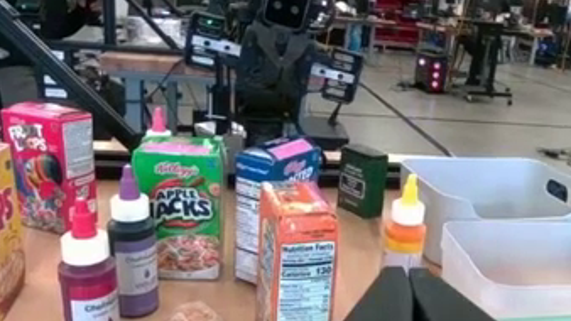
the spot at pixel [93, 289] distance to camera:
36.3 cm
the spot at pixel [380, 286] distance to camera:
9.2 cm
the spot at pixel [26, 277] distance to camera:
50.3 cm
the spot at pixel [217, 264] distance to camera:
50.5 cm
